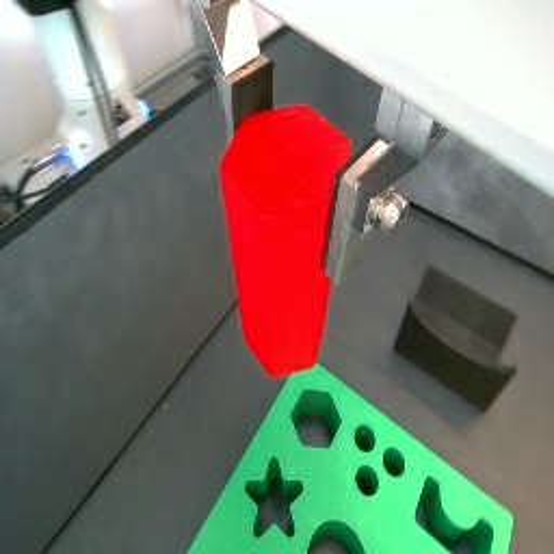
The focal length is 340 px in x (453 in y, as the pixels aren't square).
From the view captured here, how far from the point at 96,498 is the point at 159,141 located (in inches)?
12.98

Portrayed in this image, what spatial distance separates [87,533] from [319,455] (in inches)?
9.95

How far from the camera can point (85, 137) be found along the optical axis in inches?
21.78

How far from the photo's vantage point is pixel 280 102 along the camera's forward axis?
565mm

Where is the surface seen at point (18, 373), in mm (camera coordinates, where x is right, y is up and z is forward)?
(-254, -71, 338)

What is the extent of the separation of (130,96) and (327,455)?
0.530m

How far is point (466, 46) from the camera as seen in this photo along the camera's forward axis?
0.065m

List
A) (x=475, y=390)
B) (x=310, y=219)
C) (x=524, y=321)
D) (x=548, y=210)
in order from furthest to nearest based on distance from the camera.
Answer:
(x=548, y=210)
(x=524, y=321)
(x=475, y=390)
(x=310, y=219)

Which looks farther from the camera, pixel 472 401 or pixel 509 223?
pixel 509 223

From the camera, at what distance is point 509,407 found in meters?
0.410

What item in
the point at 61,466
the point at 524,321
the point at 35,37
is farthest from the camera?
the point at 35,37

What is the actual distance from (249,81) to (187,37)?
1044 mm

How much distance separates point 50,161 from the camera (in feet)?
1.991

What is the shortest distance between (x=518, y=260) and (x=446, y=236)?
107mm

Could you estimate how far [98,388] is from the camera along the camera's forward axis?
38.2 centimetres

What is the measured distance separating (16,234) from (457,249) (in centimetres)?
59.6

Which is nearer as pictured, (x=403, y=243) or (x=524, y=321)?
(x=524, y=321)

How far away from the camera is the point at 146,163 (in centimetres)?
43.1

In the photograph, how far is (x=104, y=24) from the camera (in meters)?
0.492

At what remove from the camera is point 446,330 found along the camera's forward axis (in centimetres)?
46.0

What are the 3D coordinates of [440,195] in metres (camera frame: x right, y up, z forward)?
(0.288, 0.106, 0.570)

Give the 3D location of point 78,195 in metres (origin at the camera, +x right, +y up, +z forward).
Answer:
(-0.217, 0.071, 0.381)

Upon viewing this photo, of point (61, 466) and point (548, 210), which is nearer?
point (61, 466)
